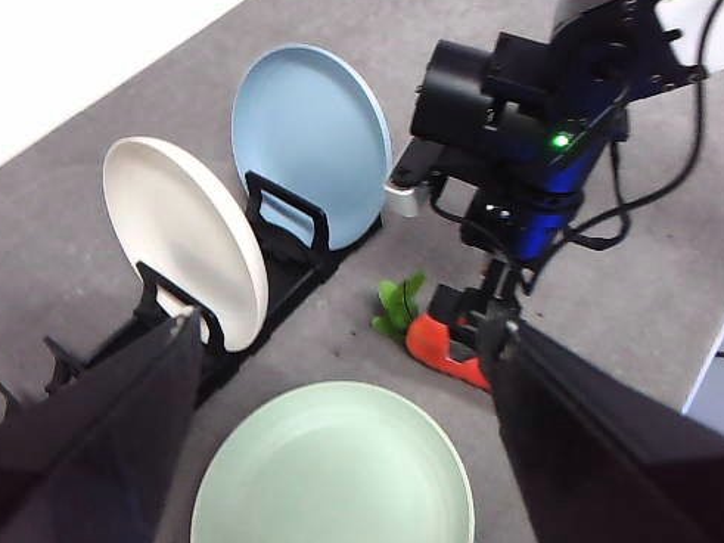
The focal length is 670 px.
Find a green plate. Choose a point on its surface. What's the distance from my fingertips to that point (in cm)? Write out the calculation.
Where the fingertips would meet: pixel (342, 328), depth ~ 13.3 cm
Green plate: pixel (332, 472), depth ~ 51.9 cm
Ahead = object depth - fingertip depth = 51.9 - 13.3 = 38.6 cm
Right of the fingertips ~ -0.8 cm
Down from the fingertips ~ 19.0 cm
Distance = sqrt(ahead**2 + right**2 + down**2) = sqrt(38.6**2 + (-0.8)**2 + 19.0**2) = 43.0 cm
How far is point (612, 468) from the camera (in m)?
0.08
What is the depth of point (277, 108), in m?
0.68
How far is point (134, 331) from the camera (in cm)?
63.0
